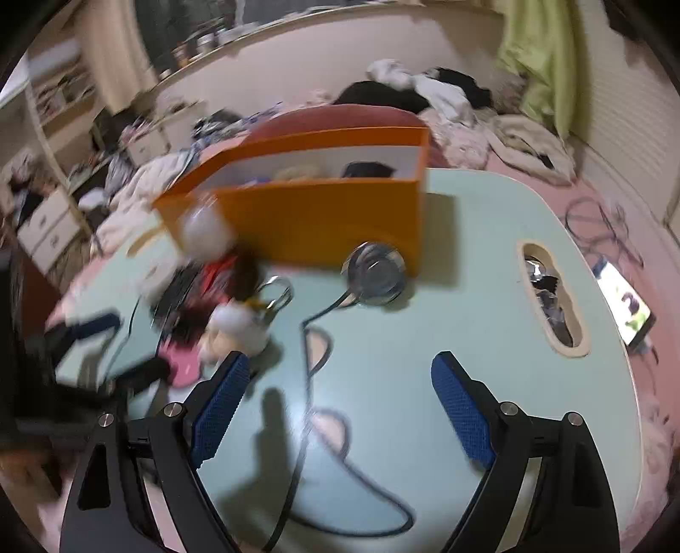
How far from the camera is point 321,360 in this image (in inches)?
5.36

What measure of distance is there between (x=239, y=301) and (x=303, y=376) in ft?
0.217

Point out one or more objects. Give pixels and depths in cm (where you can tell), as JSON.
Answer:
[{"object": "knob", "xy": [374, 272], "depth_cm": 14.7}, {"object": "figure toy", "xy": [238, 327], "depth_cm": 12.2}, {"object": "phone", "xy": [629, 306]}]

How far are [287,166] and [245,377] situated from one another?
9.20 inches

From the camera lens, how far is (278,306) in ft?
0.552

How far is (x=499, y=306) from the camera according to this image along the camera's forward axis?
0.452ft

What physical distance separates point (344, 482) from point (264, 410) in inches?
2.14

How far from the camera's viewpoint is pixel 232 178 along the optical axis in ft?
0.957

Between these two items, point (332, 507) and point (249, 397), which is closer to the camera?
point (332, 507)

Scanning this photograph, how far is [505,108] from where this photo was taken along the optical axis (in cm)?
72.3

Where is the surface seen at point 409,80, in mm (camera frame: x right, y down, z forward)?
(275, -798, 764)

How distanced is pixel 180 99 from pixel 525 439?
192.0cm

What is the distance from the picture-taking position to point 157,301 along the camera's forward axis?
0.520 ft

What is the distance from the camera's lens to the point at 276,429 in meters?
0.112

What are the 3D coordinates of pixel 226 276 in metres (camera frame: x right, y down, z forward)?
(-0.072, -0.006, 0.158)

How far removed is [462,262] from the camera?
0.168 metres

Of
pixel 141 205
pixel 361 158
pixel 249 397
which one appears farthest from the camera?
pixel 141 205

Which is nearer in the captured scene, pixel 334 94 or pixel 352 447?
pixel 352 447
